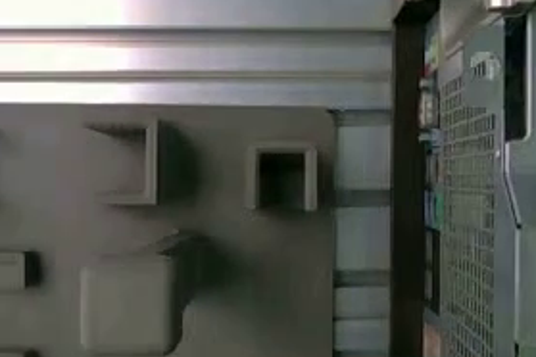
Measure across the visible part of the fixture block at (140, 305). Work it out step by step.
Real span ~ 3.2 cm
Edges: (140, 250), (140, 356)
Span in the image = 356 - 250 = 106 px
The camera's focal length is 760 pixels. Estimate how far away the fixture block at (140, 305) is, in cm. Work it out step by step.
Distance = focal length * real span / span in the image = 760 * 3.2 / 106 = 22.9 cm
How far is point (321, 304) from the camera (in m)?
0.371
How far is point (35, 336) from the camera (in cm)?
36.4
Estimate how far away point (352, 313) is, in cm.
37.7
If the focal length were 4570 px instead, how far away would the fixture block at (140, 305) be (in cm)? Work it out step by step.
Distance = focal length * real span / span in the image = 4570 * 3.2 / 106 = 138.0 cm
